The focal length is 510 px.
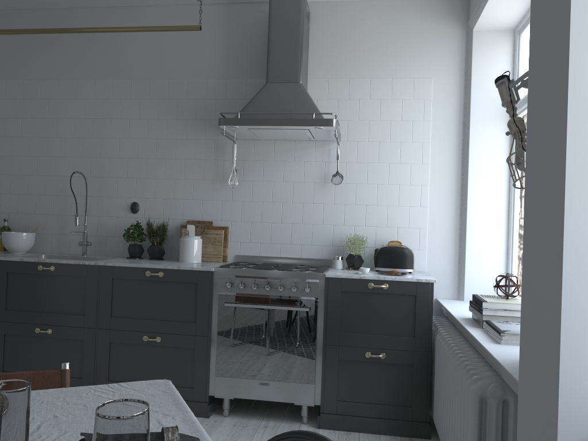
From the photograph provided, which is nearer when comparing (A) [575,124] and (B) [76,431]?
(B) [76,431]

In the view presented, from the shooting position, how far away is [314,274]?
3.44 metres

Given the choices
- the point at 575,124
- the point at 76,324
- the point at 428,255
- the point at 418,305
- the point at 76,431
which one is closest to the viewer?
the point at 76,431

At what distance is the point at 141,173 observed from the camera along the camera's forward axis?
168 inches

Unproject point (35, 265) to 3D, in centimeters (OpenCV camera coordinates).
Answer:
(-190, 33, 373)

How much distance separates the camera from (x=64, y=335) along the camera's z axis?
3686 millimetres

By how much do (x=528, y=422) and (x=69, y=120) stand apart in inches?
165

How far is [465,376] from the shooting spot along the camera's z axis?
2.35 m

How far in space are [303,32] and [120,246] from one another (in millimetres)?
2286

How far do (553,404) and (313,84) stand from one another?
10.5 ft

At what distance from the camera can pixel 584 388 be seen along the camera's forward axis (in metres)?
1.35

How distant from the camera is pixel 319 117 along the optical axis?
3585 millimetres

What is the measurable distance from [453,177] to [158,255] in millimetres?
2391

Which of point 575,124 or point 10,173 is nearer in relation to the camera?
point 575,124

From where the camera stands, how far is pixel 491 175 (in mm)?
3785

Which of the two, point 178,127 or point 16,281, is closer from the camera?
point 16,281

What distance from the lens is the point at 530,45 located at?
144 centimetres

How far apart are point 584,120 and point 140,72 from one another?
147 inches

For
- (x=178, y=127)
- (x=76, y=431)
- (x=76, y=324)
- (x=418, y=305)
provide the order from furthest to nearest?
1. (x=178, y=127)
2. (x=76, y=324)
3. (x=418, y=305)
4. (x=76, y=431)

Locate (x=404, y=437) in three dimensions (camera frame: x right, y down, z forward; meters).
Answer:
(0.72, 1.41, 3.30)

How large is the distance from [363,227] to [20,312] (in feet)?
8.68

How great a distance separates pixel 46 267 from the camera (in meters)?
3.72

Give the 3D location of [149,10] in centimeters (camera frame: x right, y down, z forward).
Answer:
(-122, -177, 430)
